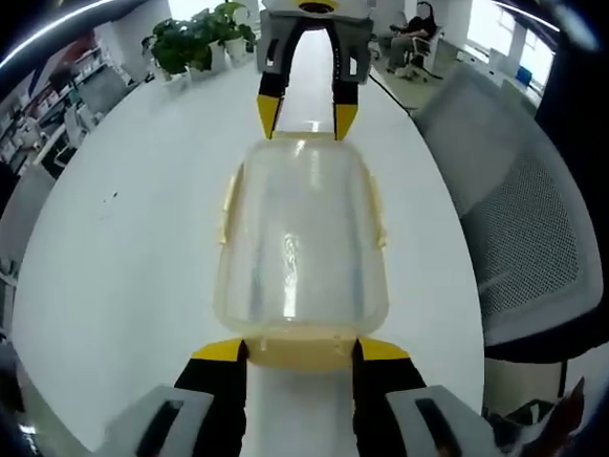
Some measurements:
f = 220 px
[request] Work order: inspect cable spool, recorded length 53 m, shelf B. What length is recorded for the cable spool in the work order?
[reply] The recorded length of the cable spool is 53 m.
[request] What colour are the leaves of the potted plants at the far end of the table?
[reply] Green
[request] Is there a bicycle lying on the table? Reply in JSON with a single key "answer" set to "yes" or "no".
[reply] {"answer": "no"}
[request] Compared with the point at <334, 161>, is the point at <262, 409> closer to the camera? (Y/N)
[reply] Y.
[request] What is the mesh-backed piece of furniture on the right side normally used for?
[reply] Sitting on
